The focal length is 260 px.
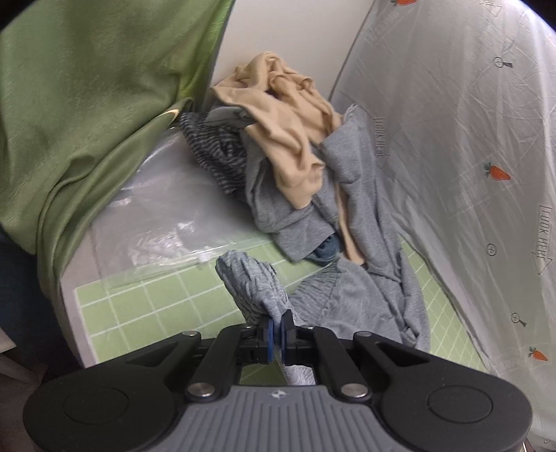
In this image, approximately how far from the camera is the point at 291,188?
0.380 meters

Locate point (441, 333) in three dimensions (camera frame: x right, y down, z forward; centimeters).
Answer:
(35.6, 15.2, 48.7)

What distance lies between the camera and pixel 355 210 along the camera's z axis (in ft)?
1.481

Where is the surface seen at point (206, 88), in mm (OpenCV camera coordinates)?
(-126, -321, 419)

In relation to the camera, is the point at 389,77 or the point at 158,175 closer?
the point at 158,175

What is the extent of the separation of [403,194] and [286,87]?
0.382m

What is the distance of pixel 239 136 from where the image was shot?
38.5 cm

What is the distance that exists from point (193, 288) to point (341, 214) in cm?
27.7

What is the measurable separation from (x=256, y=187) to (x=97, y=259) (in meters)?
0.240

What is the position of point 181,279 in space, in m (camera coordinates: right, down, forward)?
(-0.118, 0.022, 0.330)

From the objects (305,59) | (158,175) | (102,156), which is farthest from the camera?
(305,59)

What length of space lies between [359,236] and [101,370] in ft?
1.488

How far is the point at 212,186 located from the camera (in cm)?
42.4

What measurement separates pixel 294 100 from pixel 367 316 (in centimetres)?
36.6

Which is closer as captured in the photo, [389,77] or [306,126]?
[306,126]

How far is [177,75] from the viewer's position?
36.0 cm

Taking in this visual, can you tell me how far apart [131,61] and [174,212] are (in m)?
0.239

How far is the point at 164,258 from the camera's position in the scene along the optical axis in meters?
0.332

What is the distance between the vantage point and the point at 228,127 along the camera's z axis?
1.247 ft

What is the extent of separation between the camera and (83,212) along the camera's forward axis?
0.299 metres

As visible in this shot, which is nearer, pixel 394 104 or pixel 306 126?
pixel 306 126

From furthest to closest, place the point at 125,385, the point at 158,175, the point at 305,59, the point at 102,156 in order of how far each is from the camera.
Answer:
the point at 305,59
the point at 158,175
the point at 102,156
the point at 125,385

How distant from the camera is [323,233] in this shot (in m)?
0.437
